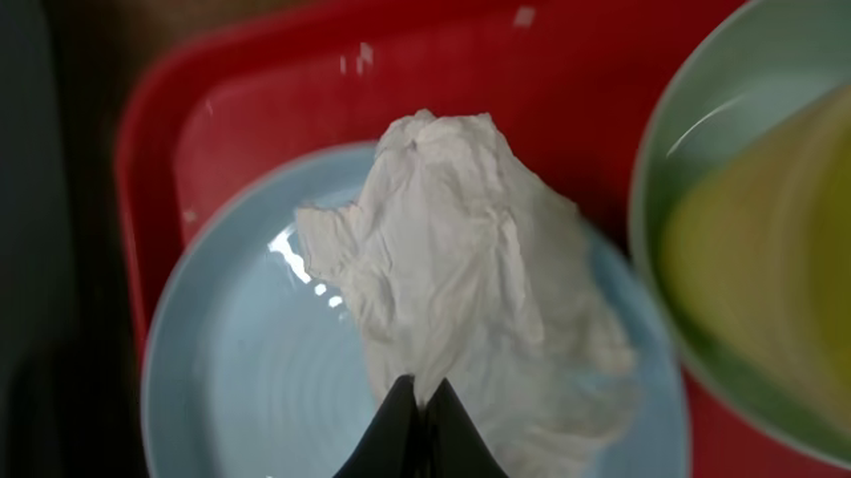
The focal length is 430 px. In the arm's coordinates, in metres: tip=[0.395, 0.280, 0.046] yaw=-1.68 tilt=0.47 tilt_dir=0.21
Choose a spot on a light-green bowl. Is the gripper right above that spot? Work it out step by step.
Light-green bowl: pixel (769, 61)
Where the gripper would land: (445, 345)
Offset right in the image ~ 0.095 m
Offset up in the image ~ 0.087 m
Image right, in the arm's axes = (cos(yaw), sin(yaw)) = (cos(-1.68), sin(-1.68)) = (-0.109, -0.994)
Image up, in the arm's axes = (-sin(yaw), cos(yaw)) = (0.994, -0.109)
Move = offset right * image right + offset up * image up = 0.095 * (-0.109, -0.994) + 0.087 * (0.994, -0.109) = (0.076, -0.104) m
Goal = tip + move = (0.395, 0.280) + (0.076, -0.104) = (0.471, 0.176) m
Length of the move = sqrt(0.076**2 + (-0.104)**2) = 0.129 m
Lined up (within 0.02 m)? 0.129 >= 0.02, so no
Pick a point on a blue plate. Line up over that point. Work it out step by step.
Blue plate: pixel (258, 404)
Where the gripper would land: (445, 345)
Offset right in the image ~ -0.065 m
Offset up in the image ~ -0.022 m
Image right, in the arm's axes = (cos(yaw), sin(yaw)) = (cos(-1.68), sin(-1.68)) = (-0.109, -0.994)
Image up, in the arm's axes = (-sin(yaw), cos(yaw)) = (0.994, -0.109)
Move = offset right * image right + offset up * image up = -0.065 * (-0.109, -0.994) + (-0.022) * (0.994, -0.109) = (-0.015, 0.067) m
Goal = tip + move = (0.395, 0.280) + (-0.015, 0.067) = (0.380, 0.347) m
Length of the move = sqrt((-0.015)**2 + 0.067**2) = 0.069 m
Lined up already (within 0.02 m)? 0.069 >= 0.02, so no
